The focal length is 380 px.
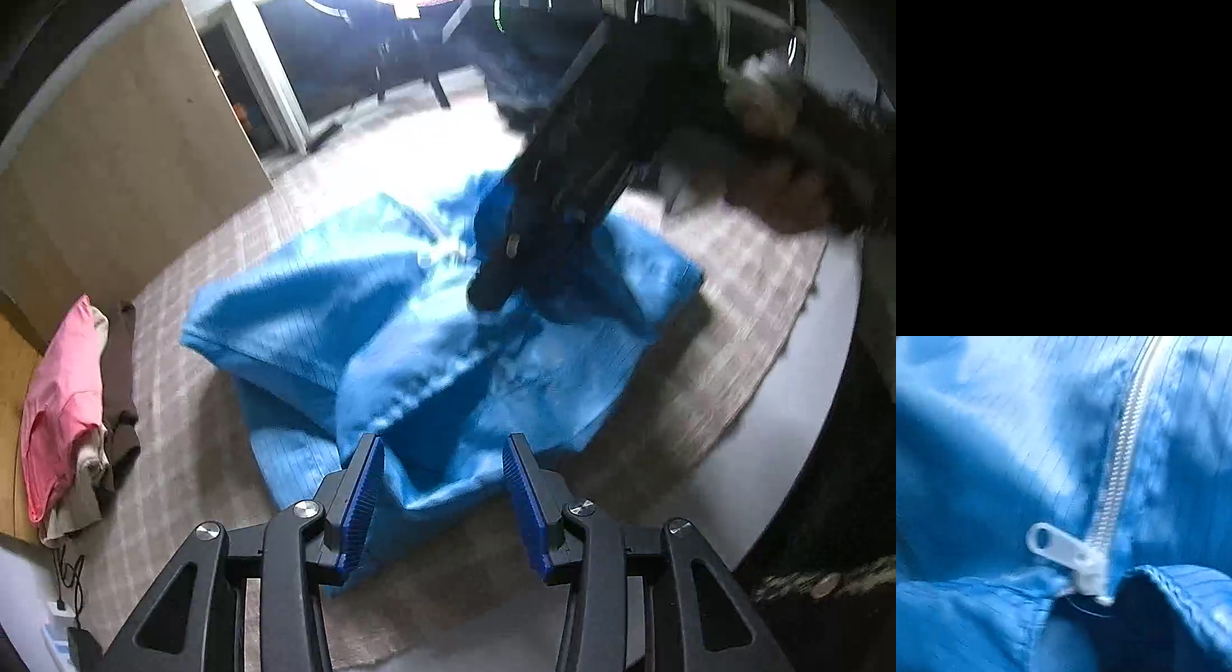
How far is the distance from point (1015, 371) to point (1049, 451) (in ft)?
0.17

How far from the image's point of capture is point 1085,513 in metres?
0.14

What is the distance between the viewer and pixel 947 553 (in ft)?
0.61

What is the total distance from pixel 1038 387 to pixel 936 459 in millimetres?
60

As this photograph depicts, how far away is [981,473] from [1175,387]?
0.09 metres

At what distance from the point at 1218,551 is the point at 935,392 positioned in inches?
5.86

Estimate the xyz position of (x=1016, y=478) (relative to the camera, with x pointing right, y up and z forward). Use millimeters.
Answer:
(-19, 11, 153)

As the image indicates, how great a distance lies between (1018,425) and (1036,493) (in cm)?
3.4

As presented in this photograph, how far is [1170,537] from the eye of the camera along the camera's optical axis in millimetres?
130

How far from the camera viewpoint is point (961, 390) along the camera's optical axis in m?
0.18

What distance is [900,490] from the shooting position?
204mm

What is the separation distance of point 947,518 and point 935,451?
3.5cm

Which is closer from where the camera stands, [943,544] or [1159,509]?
[1159,509]

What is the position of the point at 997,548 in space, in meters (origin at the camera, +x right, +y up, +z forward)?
(-0.029, -0.019, 0.161)

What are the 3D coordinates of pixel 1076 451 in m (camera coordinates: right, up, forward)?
(0.005, 0.021, 0.153)

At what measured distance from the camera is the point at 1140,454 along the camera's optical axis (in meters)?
0.13

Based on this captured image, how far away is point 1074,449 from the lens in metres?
0.15

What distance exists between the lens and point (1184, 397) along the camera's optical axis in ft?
0.43

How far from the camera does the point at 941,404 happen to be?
0.17 meters
